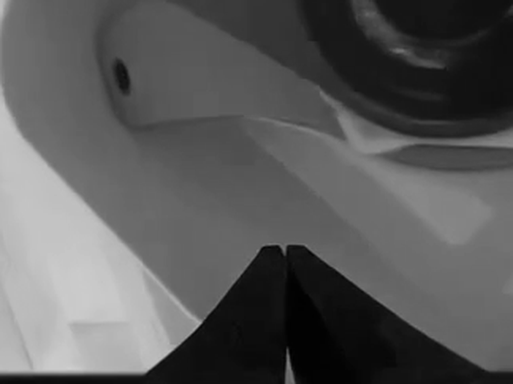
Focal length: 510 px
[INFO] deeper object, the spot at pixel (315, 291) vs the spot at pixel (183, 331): spot at pixel (183, 331)
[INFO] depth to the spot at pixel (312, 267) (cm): 9
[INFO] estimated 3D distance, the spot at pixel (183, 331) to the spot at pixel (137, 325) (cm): 3
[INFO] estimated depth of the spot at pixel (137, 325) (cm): 26
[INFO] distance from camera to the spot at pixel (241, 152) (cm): 20
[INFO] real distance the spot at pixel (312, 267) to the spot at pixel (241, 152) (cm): 11
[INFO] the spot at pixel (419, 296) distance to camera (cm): 19
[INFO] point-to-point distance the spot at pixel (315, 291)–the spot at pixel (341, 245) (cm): 12
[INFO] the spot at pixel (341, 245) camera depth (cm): 20
